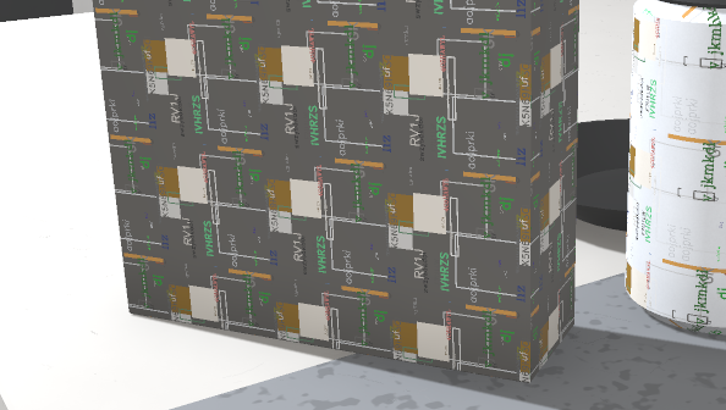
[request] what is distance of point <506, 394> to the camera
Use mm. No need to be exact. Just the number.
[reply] 465
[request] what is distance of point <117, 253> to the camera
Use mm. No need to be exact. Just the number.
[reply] 633
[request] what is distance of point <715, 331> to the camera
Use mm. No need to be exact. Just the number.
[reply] 504
